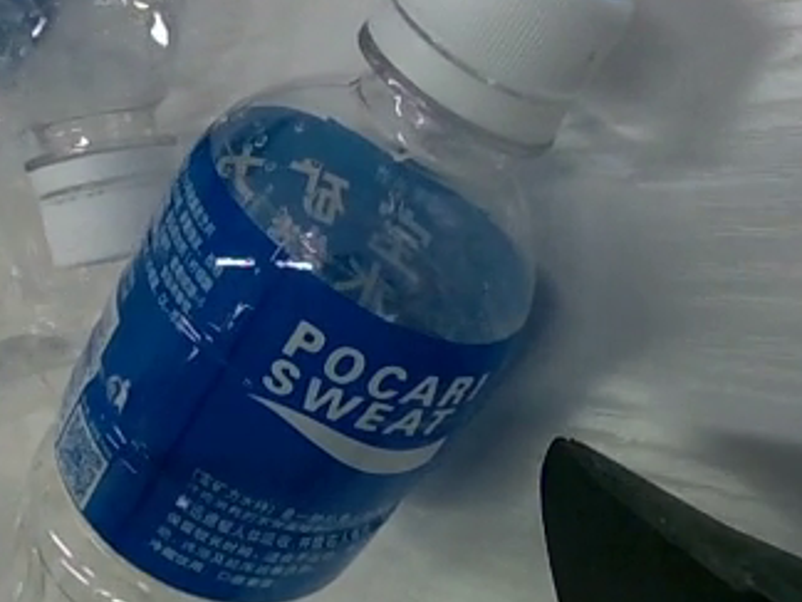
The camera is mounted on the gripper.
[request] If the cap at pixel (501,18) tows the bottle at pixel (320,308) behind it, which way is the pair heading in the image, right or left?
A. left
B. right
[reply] B
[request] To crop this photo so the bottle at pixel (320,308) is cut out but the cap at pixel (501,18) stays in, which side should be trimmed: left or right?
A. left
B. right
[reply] A
